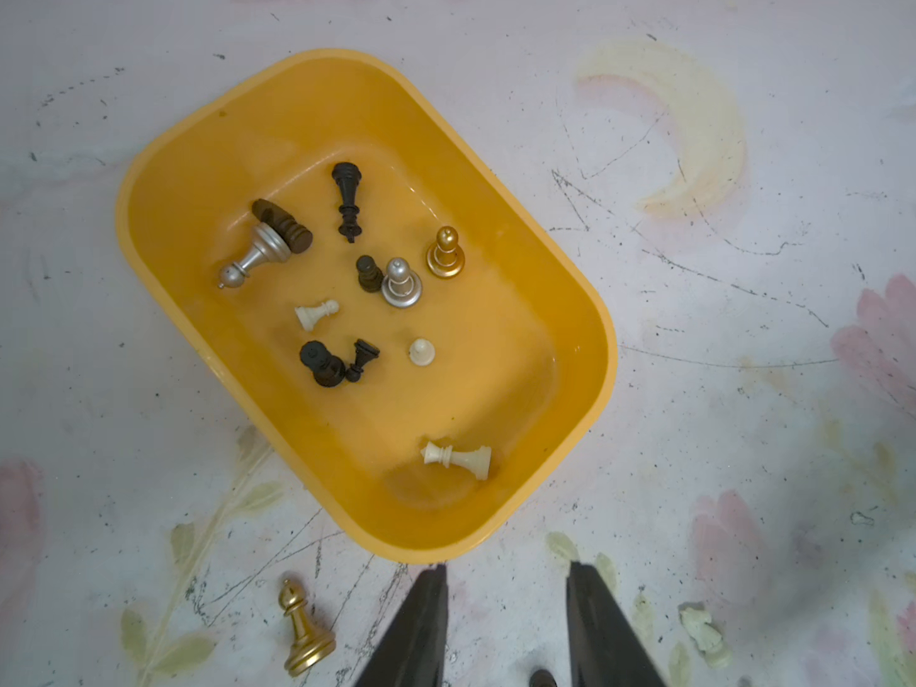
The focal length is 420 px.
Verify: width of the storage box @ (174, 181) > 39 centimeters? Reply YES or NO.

NO.

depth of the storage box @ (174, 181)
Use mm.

220 millimeters.

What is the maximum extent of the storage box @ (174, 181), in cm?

24.5 centimeters.

